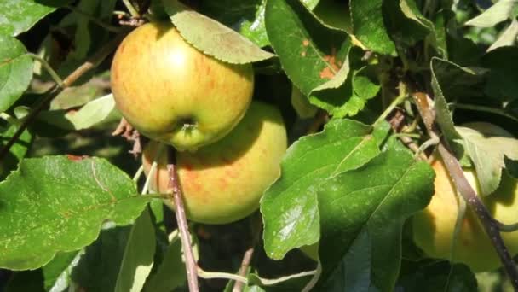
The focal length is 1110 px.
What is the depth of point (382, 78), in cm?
55.8
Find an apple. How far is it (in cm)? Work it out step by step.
Pixel: (226, 168)
Opposite edges: (166, 202), (285, 134)
Span in the image = √((285 - 166)² + (202 - 134)²) = 137 px
Real span ≈ 7.1 cm
Distance from the camera = focal length · real span / span in the image = 1110 · 7.1 / 137 = 57.5 cm
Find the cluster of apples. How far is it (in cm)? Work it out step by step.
Pixel: (198, 122)
Opposite edges: (131, 33), (257, 207)
Span in the image = √((257 - 131)² + (207 - 33)²) = 215 px
Real span ≈ 10.5 cm
Distance from the camera = focal length · real span / span in the image = 1110 · 10.5 / 215 = 54.2 cm
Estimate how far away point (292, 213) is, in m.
0.523
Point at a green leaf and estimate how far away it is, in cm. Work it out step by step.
Pixel: (307, 178)
Opposite edges: (264, 246), (354, 121)
Span in the image = √((354 - 264)² + (246 - 121)²) = 154 px
Real span ≈ 7.3 cm
Distance from the camera = focal length · real span / span in the image = 1110 · 7.3 / 154 = 52.6 cm
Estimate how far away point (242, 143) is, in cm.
57.7
